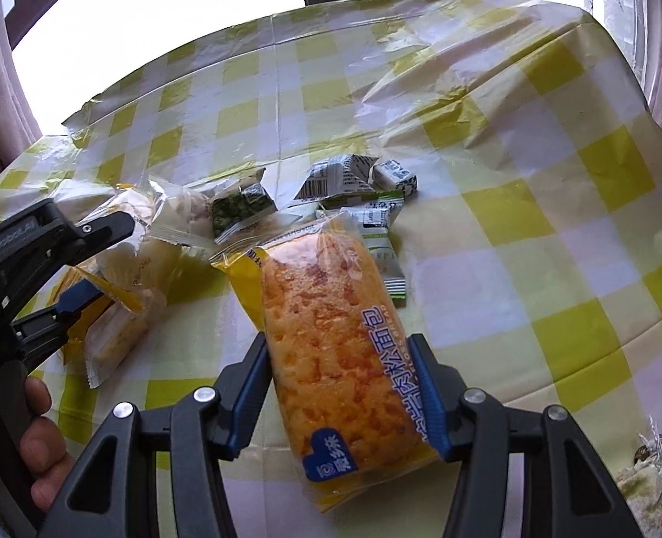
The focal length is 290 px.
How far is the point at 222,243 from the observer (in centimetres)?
18.4

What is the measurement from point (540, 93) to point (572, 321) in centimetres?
18.7

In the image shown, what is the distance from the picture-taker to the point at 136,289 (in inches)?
6.15

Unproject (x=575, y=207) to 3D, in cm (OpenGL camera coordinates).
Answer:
(18.1, 4.5, -15.9)

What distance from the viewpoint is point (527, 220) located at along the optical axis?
170 millimetres

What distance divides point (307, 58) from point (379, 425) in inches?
16.54

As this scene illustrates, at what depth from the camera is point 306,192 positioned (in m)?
0.207

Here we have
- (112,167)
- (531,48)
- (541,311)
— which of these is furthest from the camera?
(112,167)

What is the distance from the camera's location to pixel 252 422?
0.081 m

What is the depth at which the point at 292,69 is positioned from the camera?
32.7cm

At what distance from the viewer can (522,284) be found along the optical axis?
0.471 ft

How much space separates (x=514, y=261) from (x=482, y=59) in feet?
0.663

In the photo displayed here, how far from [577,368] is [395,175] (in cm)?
17.5

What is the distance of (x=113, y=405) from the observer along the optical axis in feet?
0.463

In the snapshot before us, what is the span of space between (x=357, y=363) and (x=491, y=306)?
0.091 m

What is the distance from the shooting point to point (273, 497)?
101 mm

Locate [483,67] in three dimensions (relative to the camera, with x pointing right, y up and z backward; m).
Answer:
(0.141, 0.189, -0.199)

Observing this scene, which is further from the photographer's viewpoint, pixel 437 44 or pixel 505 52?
pixel 437 44

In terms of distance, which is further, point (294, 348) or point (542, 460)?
point (294, 348)

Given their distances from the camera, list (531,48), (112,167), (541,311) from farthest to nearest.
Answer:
(112,167) > (531,48) > (541,311)

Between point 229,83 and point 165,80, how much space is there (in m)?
0.149

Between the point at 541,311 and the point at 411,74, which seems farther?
the point at 411,74

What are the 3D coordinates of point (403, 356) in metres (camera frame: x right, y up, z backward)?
(0.025, -0.030, -0.097)
